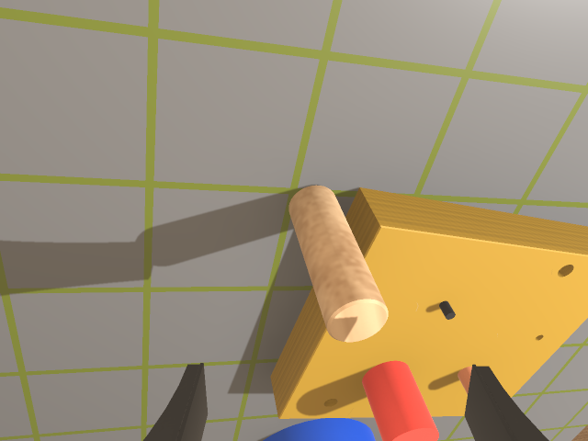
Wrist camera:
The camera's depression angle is 50 deg.
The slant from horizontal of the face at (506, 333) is 0 deg.
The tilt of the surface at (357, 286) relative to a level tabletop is 90 deg.
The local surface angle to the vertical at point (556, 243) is 0 deg.
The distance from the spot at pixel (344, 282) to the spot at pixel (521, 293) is 11 centimeters.
